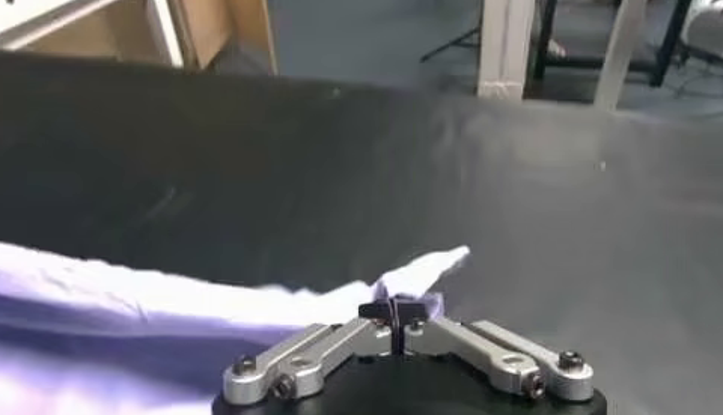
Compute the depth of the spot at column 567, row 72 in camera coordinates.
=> Somewhere near 2241 mm.
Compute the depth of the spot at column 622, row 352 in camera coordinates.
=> Somewhere near 300 mm.
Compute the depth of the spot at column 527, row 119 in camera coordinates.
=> Somewhere near 496 mm.
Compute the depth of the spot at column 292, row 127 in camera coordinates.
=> Somewhere near 510 mm.
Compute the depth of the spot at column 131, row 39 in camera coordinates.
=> Somewhere near 2209 mm.
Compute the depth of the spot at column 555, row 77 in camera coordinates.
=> Somewhere near 2208 mm.
